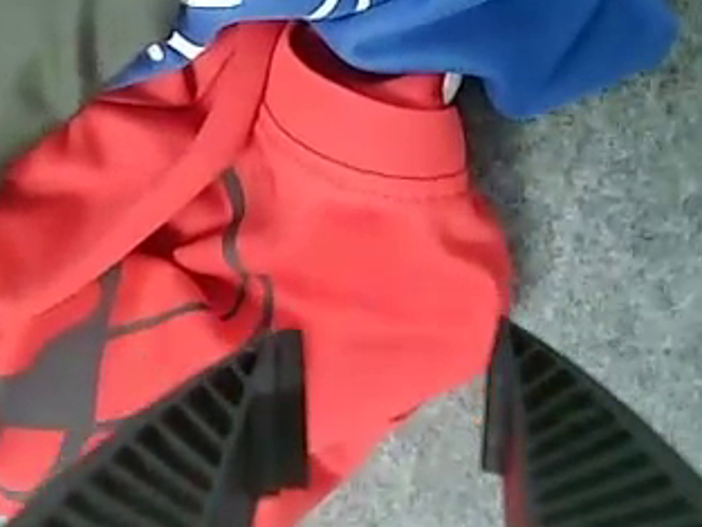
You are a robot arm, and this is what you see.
How long would a straight line from the red shirt located at (211, 256) to the spot at pixel (173, 344) be (millimeters)? 22
What's the distance from my viewpoint to the red shirt located at (211, 256) (millimeters)? 239
Estimate the camera's range to the spot at pixel (371, 102). I need it in millimeters. 207
How far back from the lens is the spot at pixel (160, 5) (millimeters)? 187
How far are the spot at pixel (243, 254) and the spot at pixel (133, 227) from each other (millimeters)? 27
What's the z-distance of the spot at pixel (261, 126) from the camera (millimeters)? 223
